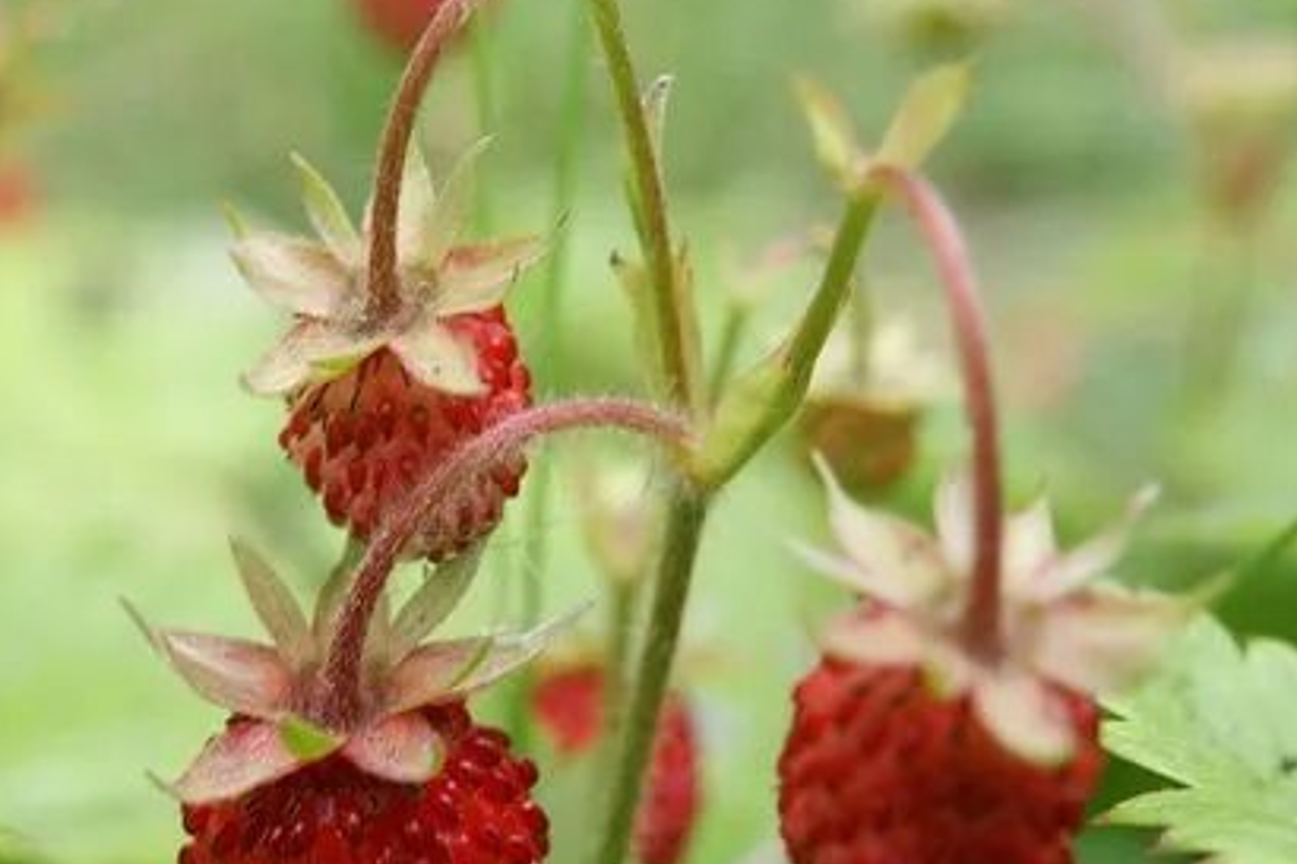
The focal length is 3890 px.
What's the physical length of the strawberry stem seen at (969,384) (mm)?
16 millimeters.

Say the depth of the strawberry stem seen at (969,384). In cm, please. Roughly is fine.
13 centimeters.

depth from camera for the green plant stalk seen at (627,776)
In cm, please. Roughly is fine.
15 centimeters.

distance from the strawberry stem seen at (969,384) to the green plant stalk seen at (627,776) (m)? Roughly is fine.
0.02 meters.

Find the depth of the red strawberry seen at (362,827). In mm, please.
138 millimeters.

